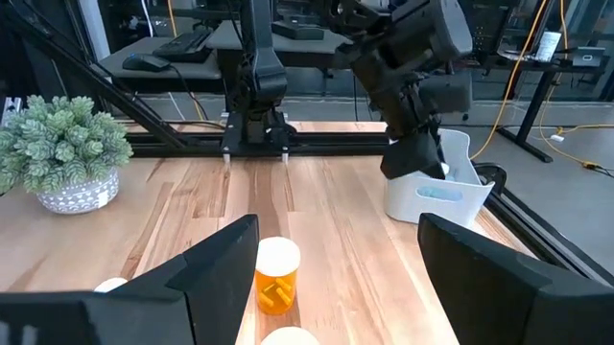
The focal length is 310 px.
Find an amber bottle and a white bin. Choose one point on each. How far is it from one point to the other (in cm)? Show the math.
Amber bottle: pixel (276, 279), depth ≈ 28.0 cm
White bin: pixel (436, 193), depth ≈ 41.3 cm
Difference across the image ≈ 20.8 cm
Depth difference = 41.3 − 28.0 = 13.3 cm
Total distance = √(difference across the image² + depth difference²) = √(20.8² + 13.3²) = 24.7 cm
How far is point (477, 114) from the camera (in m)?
3.45
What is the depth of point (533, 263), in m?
0.07
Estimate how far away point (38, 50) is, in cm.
45.5
